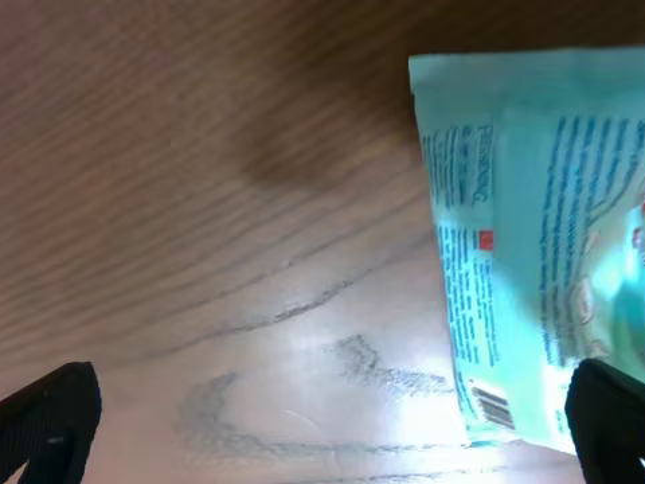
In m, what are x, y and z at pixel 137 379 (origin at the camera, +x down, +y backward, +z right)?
(0.059, -0.188, -0.078)

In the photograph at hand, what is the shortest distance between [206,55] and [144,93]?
27 mm

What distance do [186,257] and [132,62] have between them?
71mm

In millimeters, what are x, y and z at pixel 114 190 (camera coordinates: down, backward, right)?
(-20, -167, -78)

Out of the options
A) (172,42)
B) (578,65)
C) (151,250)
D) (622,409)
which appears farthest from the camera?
(151,250)

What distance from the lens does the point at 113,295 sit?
0.180 metres

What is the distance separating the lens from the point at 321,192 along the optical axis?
150 millimetres

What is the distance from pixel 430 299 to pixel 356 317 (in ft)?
0.090

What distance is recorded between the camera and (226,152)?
0.502 ft

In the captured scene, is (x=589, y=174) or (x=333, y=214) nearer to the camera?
(x=589, y=174)

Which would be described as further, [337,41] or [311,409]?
[311,409]

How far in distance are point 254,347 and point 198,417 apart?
4.5cm

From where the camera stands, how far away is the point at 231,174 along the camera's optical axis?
0.508 feet

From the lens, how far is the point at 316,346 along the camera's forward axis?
0.545 ft

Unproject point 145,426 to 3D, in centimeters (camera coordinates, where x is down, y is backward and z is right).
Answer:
(8.2, -19.5, -7.8)

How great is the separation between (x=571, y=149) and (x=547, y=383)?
6.3 cm

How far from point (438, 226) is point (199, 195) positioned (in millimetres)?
86

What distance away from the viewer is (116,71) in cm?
15.4

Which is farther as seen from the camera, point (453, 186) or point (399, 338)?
point (399, 338)

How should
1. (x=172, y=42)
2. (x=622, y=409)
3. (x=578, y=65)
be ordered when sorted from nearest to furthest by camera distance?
(x=622, y=409) < (x=578, y=65) < (x=172, y=42)

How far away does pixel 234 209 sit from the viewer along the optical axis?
0.519 feet

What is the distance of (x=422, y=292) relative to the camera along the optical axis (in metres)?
0.151

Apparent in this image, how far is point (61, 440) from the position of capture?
67mm
